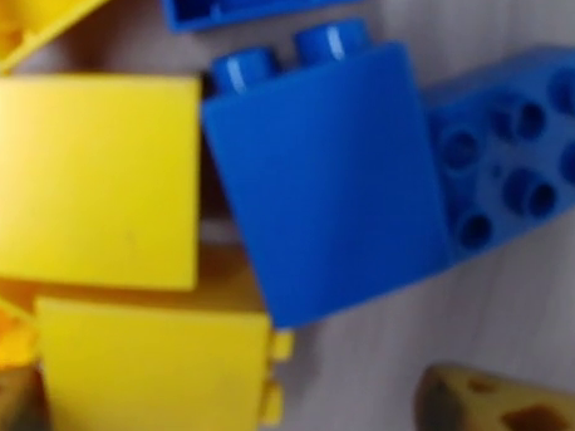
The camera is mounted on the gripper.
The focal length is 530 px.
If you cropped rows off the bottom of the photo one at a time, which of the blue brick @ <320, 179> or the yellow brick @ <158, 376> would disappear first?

The yellow brick.

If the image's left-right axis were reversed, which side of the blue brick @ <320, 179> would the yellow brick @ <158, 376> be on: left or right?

Right.

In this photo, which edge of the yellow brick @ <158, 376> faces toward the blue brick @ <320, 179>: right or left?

Right.

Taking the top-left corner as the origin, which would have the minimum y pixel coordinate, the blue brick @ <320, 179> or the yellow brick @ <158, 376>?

The blue brick.

